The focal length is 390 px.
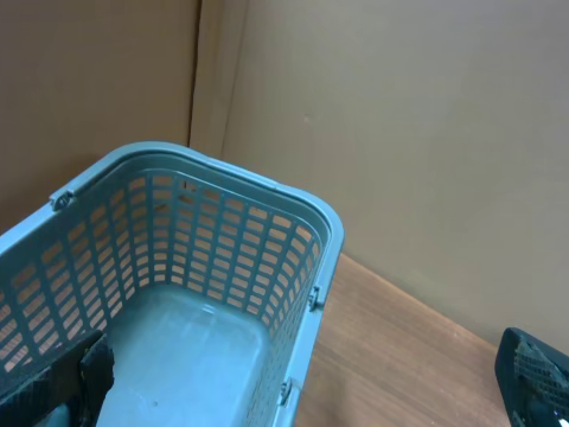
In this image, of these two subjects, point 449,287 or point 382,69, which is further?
point 449,287

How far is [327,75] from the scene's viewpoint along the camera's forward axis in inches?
28.16

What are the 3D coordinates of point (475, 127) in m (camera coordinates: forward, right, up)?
(0.612, 0.314, 0.141)

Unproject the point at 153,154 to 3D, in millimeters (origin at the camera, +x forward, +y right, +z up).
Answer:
(521, -173, 78)

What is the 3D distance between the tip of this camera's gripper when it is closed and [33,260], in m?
0.387

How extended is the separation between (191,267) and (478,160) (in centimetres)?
50.9

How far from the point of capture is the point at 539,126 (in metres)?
0.560

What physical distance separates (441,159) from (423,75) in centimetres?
14.8

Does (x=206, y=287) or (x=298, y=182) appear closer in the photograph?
(x=206, y=287)

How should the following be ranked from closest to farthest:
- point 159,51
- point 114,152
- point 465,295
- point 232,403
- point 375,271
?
point 114,152, point 232,403, point 159,51, point 465,295, point 375,271

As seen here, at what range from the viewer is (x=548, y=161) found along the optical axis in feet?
1.885

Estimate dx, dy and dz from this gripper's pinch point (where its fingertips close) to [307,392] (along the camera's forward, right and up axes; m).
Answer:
(0.503, 0.032, -0.245)

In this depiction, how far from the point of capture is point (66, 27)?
1.680ft

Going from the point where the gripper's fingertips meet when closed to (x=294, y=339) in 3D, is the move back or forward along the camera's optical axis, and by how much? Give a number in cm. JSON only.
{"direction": "forward", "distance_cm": 25.7}

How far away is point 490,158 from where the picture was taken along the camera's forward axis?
61.9 cm

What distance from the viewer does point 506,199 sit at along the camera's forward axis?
632mm

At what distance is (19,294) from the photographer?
0.387 metres

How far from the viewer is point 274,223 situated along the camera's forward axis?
53.4 cm

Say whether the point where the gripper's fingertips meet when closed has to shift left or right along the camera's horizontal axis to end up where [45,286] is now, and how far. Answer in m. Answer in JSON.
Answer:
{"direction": "left", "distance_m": 0.256}

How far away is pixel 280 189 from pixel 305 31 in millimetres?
358

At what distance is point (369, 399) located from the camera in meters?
0.609

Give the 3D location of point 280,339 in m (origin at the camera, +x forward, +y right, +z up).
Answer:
(0.479, -0.005, -0.157)

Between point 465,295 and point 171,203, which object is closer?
point 171,203

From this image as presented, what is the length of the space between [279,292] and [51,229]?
0.325 meters

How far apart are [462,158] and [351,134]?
8.26 inches

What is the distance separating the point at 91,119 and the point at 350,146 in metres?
0.452

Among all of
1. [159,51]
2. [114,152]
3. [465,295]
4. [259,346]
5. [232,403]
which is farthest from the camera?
[465,295]
